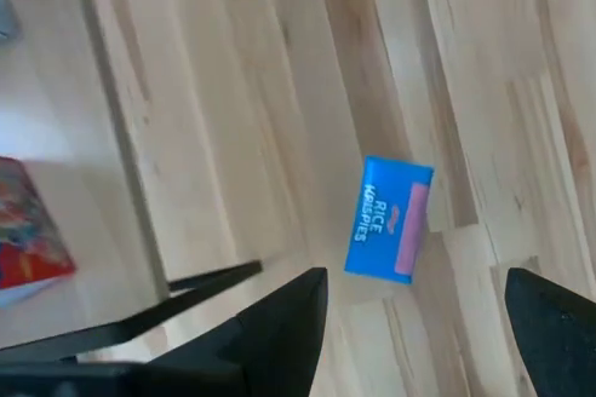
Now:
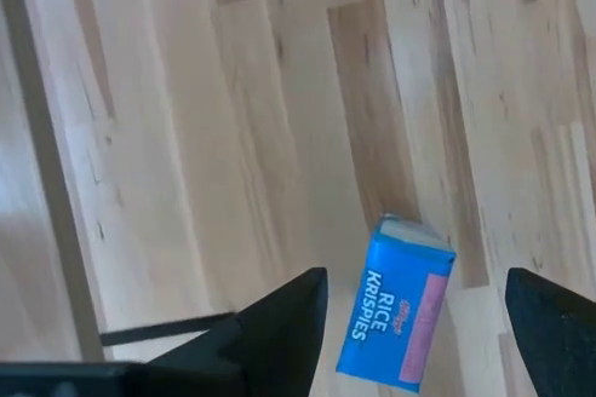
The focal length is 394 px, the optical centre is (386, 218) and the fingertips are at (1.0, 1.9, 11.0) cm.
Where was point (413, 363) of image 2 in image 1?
[405, 257]
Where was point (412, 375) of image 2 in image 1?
[405, 268]
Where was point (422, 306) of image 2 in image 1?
[409, 209]
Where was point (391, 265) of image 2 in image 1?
[383, 179]
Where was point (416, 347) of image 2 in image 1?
[406, 244]
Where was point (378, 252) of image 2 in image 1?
[372, 170]
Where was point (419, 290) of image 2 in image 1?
[406, 196]
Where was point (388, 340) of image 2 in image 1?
[384, 240]
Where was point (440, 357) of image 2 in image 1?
[438, 285]
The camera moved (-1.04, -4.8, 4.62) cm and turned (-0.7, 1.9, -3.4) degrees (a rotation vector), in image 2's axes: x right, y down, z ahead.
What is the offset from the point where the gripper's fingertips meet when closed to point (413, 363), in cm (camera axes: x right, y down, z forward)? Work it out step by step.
Match in image 1: (405, 257)
Lens distortion: small
With the camera's turn undone = (405, 257) rotated by (0.7, -1.9, 3.4) degrees = (390, 253)
Shift in y = 253 - 363 = -110 px
Pixels from centre = 253 - 218 = 35 px
Depth = (focal length · move down - pixels from centre · move ahead) / shift = (394 · (-4.8) - 35 · 4.62) / (-110) = (-1891.2 - 161.7) / (-110) = -2052.9 / (-110) = 18.7 cm
Right of the camera = (x - centre x) · depth / focal length = (413 - 386) · 18.7 / 394 = 1.3 cm
Down from the camera = (y - centre y) · depth / focal length = (363 - 218) · 18.7 / 394 = 6.9 cm
Offset = (right, down, depth) - fingertips = (1.3, 6.9, 18.7) - (1.0, 1.9, 11.0) = (0.3, 5.0, 7.7) cm
Would the fingertips close on that exact spot? no
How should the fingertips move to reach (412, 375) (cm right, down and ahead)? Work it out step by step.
Match in image 1: (405, 268)
Lens distortion: small
With the camera's turn undone = (405, 268) rotated by (0.7, -1.9, 3.4) degrees = (389, 264)
Shift in y = 264 - 375 = -111 px
Pixels from centre = 264 - 218 = 46 px
Depth = (focal length · move down - pixels from centre · move ahead) / shift = (394 · (-4.8) - 46 · 4.62) / (-111) = (-1891.2 - 212.52) / (-111) = -2103.72 / (-111) = 19.0 cm
Right of the camera = (x - centre x) · depth / focal length = (412 - 386) · 19.0 / 394 = 1.3 cm
Down from the camera = (y - centre y) · depth / focal length = (375 - 218) · 19.0 / 394 = 7.6 cm
Offset = (right, down, depth) - fingertips = (1.3, 7.6, 19.0) - (1.0, 1.9, 11.0) = (0.3, 5.7, 8.0) cm
Would the fingertips close on that exact spot? no
